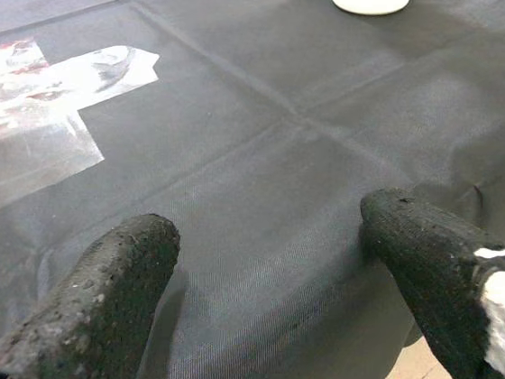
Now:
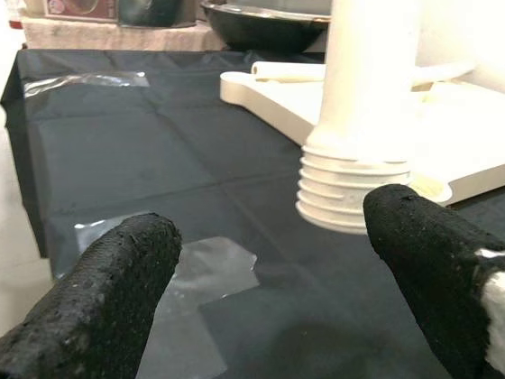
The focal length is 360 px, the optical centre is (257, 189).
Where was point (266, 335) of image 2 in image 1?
[160, 123]
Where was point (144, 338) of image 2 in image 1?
on the gripper
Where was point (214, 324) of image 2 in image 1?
[98, 122]
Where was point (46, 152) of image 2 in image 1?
out of view
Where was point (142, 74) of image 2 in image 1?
out of view
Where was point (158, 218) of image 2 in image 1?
on the gripper
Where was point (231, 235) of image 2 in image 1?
[132, 41]
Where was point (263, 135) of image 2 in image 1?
out of view
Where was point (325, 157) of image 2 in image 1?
out of view
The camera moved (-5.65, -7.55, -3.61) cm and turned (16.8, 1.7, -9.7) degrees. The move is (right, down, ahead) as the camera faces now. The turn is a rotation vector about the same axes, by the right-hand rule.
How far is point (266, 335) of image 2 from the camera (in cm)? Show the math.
Match in image 1: (160, 123)
Lens distortion: small
Corrected for the turn = (160, 123) rotated by (-16.8, -1.7, 9.7) degrees = (154, 213)
Shift in y = 213 − 335 = -122 px
Pixels from centre = 213 − 189 = 24 px
Depth = (focal length × move down − pixels from centre × move ahead) ÷ shift = (360 × (-7.55) − 24 × (-3.61)) ÷ (-122) = (-2718 − (-86.64)) ÷ (-122) = -2631.36 ÷ (-122) = 21.6 cm
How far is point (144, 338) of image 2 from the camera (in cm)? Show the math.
Match in image 1: it moves with the camera, so can't triangulate
Depth by eye ≈ 7.9 cm
